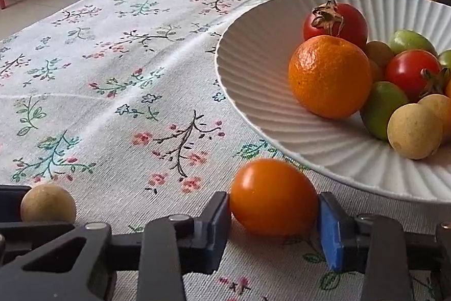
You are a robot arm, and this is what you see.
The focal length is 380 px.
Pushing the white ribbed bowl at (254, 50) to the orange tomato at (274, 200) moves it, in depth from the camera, closer
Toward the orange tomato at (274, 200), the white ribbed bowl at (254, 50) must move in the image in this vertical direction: down.
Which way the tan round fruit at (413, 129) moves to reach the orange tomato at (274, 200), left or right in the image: left.
